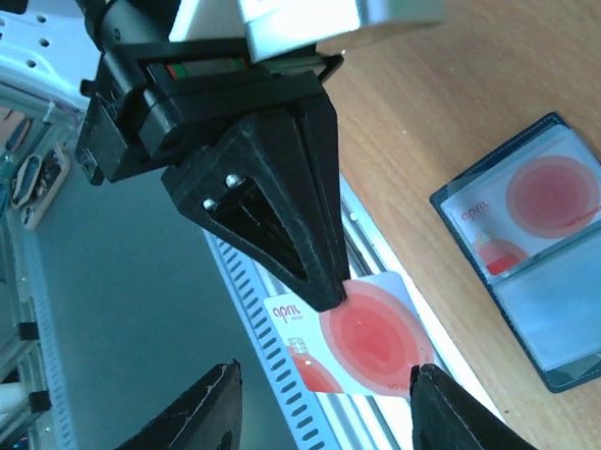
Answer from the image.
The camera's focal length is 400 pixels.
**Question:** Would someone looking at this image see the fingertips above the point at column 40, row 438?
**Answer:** yes

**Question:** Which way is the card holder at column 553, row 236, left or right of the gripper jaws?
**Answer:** right

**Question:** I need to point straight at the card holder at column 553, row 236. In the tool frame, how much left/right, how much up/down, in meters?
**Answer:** 0.146 right, then 0.037 down

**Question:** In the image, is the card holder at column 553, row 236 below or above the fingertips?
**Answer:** above

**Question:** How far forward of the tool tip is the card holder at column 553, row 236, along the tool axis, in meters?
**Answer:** 0.162

